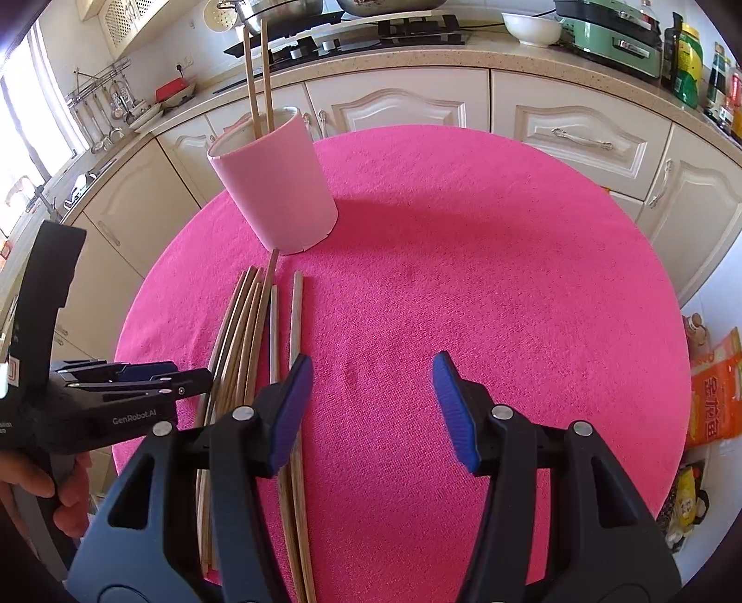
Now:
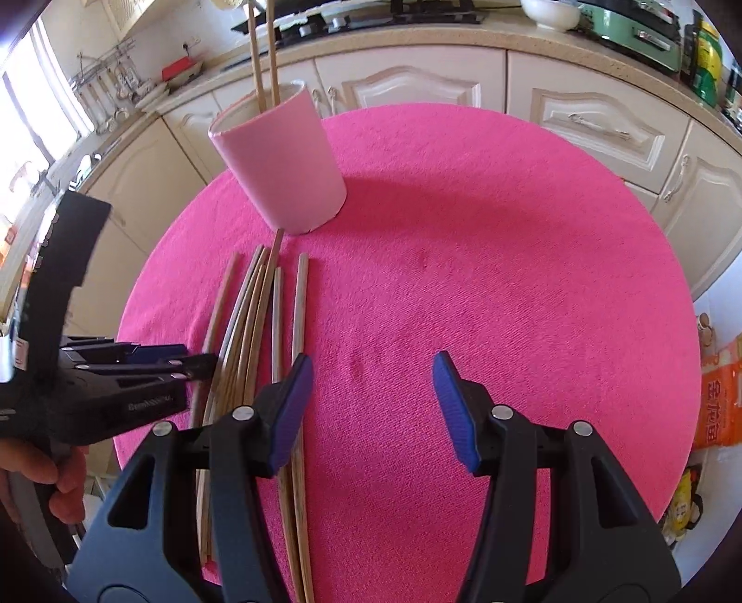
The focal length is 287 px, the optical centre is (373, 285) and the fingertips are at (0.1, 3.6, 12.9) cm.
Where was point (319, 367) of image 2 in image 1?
[315, 377]
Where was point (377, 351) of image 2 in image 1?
[370, 361]
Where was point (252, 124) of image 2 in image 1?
[249, 148]
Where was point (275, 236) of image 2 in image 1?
[271, 256]
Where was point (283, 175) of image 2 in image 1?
[278, 197]
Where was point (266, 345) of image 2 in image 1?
[264, 357]
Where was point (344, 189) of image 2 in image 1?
[335, 210]
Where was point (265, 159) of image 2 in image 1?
[261, 182]
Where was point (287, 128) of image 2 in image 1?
[282, 153]
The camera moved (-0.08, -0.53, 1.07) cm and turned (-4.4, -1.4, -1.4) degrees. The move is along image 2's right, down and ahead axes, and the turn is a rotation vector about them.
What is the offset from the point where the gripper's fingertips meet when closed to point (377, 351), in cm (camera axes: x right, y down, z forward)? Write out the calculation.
Same point in image 1: (370, 361)
Lens distortion: small
Without the rotation = (370, 361) rotated by (4.4, 1.4, 1.4) degrees = (375, 338)
Parallax in y = 338 − 351 = -13 px
Pixels from centre = 338 − 285 = 53 px
Depth = (focal length × move down − pixels from centre × move ahead) / parallax = (287 × (-0.53) − 53 × 1.07) / (-13) = (-152.11 − 56.71) / (-13) = -208.82 / (-13) = 16.1 cm
Right of the camera = (x − centre x) × depth / focal length = (377 − 373) × 16.1 / 287 = 0.2 cm
Down from the camera = (y − centre y) × depth / focal length = (351 − 285) × 16.1 / 287 = 3.7 cm
Offset = (right, down, depth) − fingertips = (0.2, 3.7, 16.1) − (0.1, 3.6, 12.9) = (0.1, 0.1, 3.2) cm
Between the fingers? no
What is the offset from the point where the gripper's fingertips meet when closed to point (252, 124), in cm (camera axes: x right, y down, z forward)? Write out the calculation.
Same point in image 1: (249, 148)
Lens distortion: too large to triangulate
Estimated depth ≈ 14.1 cm
Right of the camera ≈ -7.3 cm
Down from the camera ≈ -9.7 cm
Offset = (right, down, depth) − fingertips = (-7.3, -9.7, 14.1) − (0.1, 3.6, 12.9) = (-7.4, -13.3, 1.2) cm
Between the fingers? no
